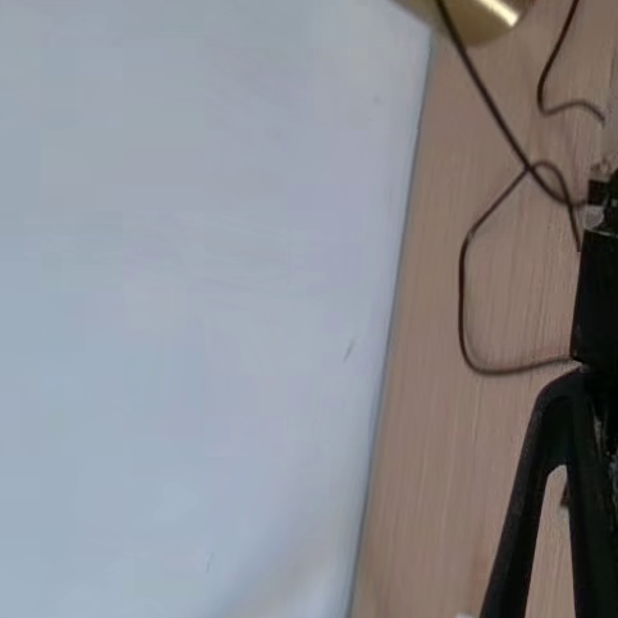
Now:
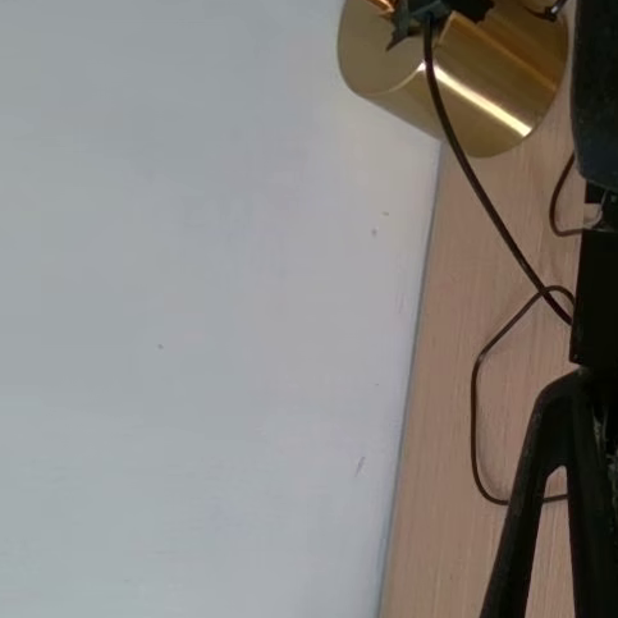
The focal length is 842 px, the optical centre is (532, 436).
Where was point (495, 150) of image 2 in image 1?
[487, 38]
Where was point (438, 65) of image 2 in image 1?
out of view
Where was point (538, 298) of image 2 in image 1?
[524, 175]
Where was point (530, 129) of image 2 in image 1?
[518, 17]
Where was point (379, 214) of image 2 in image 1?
[370, 98]
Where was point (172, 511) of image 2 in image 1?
[171, 370]
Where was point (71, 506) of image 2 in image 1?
[75, 356]
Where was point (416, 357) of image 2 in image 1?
[406, 242]
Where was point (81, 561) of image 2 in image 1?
[85, 410]
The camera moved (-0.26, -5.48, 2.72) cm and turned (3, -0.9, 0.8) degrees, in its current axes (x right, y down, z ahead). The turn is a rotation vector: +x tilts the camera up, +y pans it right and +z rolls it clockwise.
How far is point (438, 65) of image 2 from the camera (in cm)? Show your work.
In image 1: out of view, so can't triangulate
Depth ~ 52.2 cm
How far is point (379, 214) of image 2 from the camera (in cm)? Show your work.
In image 1: (370, 98)
Lens distortion: small
With the camera's turn undone = (370, 98) rotated by (-3, 0.9, -0.8) degrees = (382, 151)
Shift in y = 151 - 214 = -63 px
Pixels from centre = 151 - 436 = -285 px
Depth = (focal length * move down - pixels from centre * move ahead) / shift = (842 * (-5.48) - (-285) * 2.72) / (-63) = (-4614.16 - (-775.2)) / (-63) = -3838.96 / (-63) = 60.9 cm
